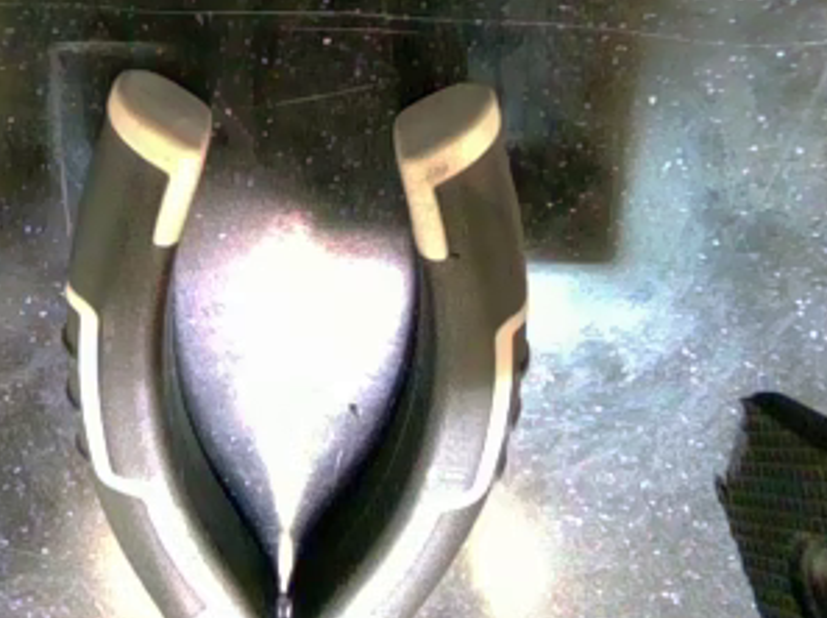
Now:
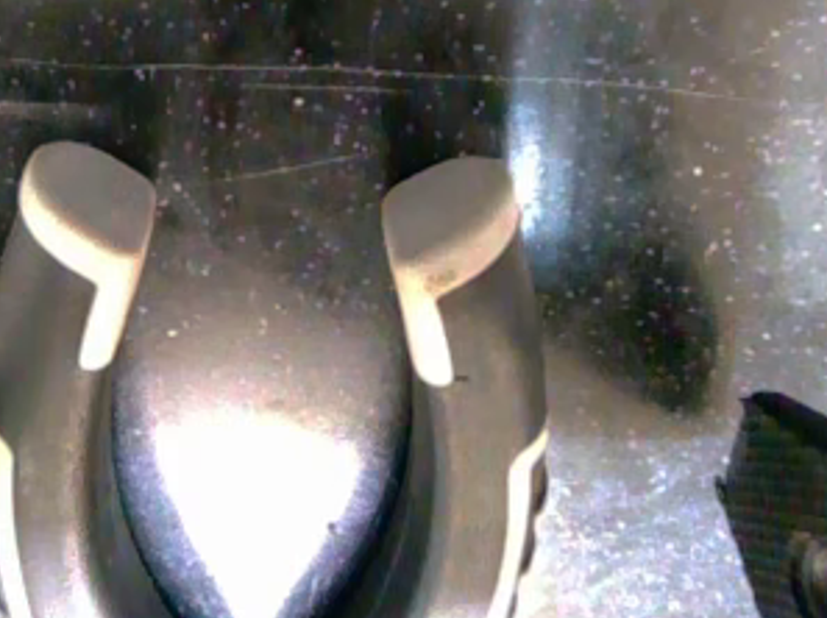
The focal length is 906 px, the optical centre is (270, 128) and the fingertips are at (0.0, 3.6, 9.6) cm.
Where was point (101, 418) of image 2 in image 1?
[167, 294]
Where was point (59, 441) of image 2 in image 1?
[136, 305]
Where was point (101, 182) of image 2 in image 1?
[171, 98]
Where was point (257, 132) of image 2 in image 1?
[293, 66]
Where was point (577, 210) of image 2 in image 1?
[554, 132]
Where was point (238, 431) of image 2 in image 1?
[278, 313]
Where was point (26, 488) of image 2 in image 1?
[108, 346]
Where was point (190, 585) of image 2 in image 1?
[234, 459]
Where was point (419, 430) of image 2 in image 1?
[423, 315]
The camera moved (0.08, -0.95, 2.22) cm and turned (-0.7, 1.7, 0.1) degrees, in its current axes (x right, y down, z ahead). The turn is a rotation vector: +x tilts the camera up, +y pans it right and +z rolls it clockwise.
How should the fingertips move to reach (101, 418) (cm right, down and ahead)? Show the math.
In image 1: (167, 294)
Lens distortion: small
Without the rotation = (167, 294) rotated by (0.7, -1.7, -0.1) degrees = (140, 283)
Shift in y = 283 - 418 = -135 px
Pixels from centre = 283 - 128 = 155 px
Depth = (focal length · move down - pixels from centre · move ahead) / shift = (906 · (-0.95) - 155 · 2.22) / (-135) = (-860.7 - 344.1) / (-135) = -1204.8 / (-135) = 8.9 cm
Right of the camera = (x - centre x) · depth / focal length = (101 - 270) · 8.9 / 906 = -1.7 cm
Down from the camera = (y - centre y) · depth / focal length = (418 - 128) · 8.9 / 906 = 2.8 cm
From the fingertips = (right, down, depth) - fingertips = (-1.7, 2.8, 8.9) - (0.0, 3.6, 9.6) = (-1.7, -0.8, -0.7) cm
If I closed now, would that point be between the fingertips? maybe
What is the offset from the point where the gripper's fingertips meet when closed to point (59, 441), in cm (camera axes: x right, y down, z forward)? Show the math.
In image 1: (136, 305)
Lens distortion: small
Without the rotation = (136, 305) rotated by (0.7, -1.7, -0.1) degrees = (109, 295)
Shift in y = 295 - 441 = -146 px
Pixels from centre = 295 - 128 = 167 px
Depth = (focal length · move down - pixels from centre · move ahead) / shift = (906 · (-0.95) - 167 · 2.22) / (-146) = (-860.7 - 370.74) / (-146) = -1231.44 / (-146) = 8.4 cm
Right of the camera = (x - centre x) · depth / focal length = (59 - 270) · 8.4 / 906 = -2.0 cm
Down from the camera = (y - centre y) · depth / focal length = (441 - 128) · 8.4 / 906 = 2.9 cm
From the fingertips = (right, down, depth) - fingertips = (-2.0, 2.9, 8.4) - (0.0, 3.6, 9.6) = (-2.0, -0.7, -1.2) cm
If I closed now, would that point be between the fingertips? maybe
